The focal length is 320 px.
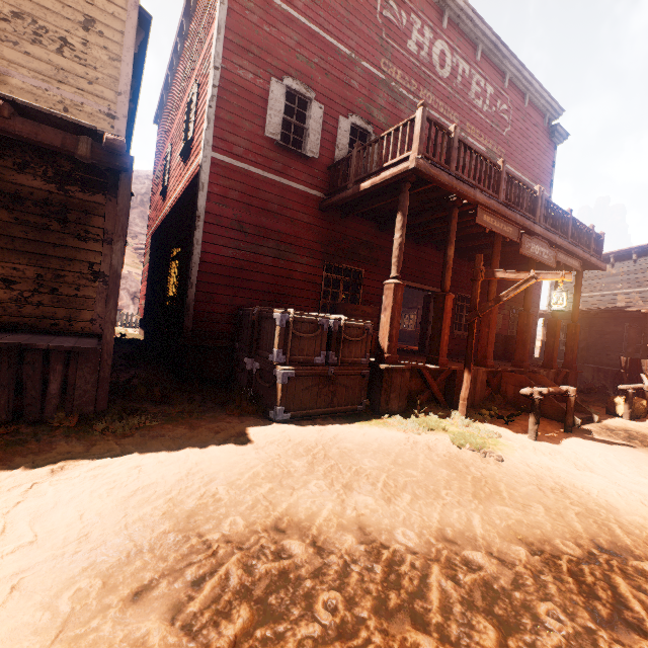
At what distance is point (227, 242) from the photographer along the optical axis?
7285 millimetres

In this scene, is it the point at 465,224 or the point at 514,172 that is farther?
the point at 514,172

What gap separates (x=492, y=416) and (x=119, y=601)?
6861 mm

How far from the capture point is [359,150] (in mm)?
7523

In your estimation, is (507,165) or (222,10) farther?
(507,165)

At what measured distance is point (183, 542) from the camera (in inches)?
91.1

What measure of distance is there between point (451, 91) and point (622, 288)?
14059mm

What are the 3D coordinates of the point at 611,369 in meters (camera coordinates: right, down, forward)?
(13.35, 2.10, 15.07)

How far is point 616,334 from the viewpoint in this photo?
17.0 meters

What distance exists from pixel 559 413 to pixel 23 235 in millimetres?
11140

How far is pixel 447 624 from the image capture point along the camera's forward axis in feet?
6.18

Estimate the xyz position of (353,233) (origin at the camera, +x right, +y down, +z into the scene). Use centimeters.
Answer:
(85, -259, 926)

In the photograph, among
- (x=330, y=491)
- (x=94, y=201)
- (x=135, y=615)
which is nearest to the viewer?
(x=135, y=615)

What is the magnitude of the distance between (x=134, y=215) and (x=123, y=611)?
2026 inches

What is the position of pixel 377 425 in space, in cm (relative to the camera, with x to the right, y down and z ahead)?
(91, 174, 555)

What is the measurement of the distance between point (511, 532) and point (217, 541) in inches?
99.2

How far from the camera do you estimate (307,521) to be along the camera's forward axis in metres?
2.71

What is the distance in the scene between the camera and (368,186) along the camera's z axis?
694 centimetres

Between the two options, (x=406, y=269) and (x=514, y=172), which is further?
(x=514, y=172)

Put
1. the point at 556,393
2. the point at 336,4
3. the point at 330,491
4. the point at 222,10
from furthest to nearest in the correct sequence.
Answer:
the point at 336,4, the point at 222,10, the point at 556,393, the point at 330,491

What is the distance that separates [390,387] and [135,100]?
9.98 metres

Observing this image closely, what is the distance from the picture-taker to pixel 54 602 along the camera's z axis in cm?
175

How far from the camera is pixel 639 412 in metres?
8.81
